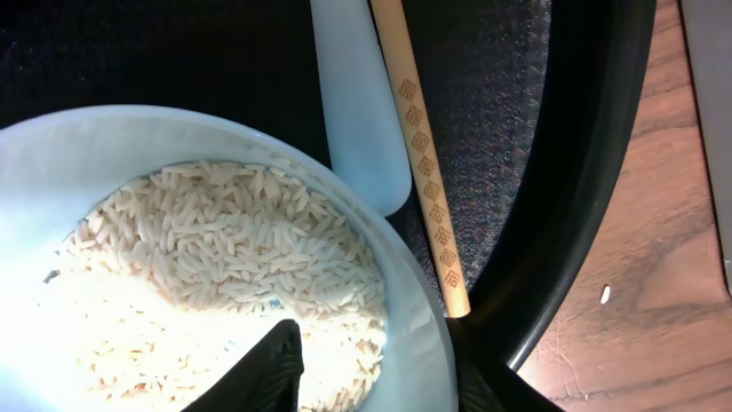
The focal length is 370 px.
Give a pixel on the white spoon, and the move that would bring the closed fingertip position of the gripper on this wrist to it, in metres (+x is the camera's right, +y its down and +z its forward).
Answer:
(356, 103), offset (-0.003, -0.062, 0.006)

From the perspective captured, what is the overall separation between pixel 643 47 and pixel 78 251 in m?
0.153

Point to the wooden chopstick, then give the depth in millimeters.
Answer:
[422,160], 105 millimeters

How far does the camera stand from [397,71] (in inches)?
3.87

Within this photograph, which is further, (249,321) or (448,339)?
(249,321)

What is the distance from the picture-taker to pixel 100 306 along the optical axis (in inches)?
4.10

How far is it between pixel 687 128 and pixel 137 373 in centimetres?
18.2

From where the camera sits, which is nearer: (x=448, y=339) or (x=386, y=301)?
(x=448, y=339)

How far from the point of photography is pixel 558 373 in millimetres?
131

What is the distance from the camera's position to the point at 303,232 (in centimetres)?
10.6

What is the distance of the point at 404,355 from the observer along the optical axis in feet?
0.344

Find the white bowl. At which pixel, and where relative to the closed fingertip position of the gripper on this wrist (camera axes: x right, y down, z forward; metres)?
(229, 252), offset (-0.038, -0.021, 0.008)

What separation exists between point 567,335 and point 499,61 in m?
0.095

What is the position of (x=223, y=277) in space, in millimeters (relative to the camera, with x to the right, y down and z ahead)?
(-41, 20, 105)

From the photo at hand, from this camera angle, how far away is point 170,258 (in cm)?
10.2

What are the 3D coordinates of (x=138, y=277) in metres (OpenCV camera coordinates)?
(-0.064, 0.020, 0.102)

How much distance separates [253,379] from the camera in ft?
0.207

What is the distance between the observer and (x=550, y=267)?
0.334ft

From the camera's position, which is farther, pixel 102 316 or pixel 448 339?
pixel 102 316

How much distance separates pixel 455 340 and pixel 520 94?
7.1 centimetres
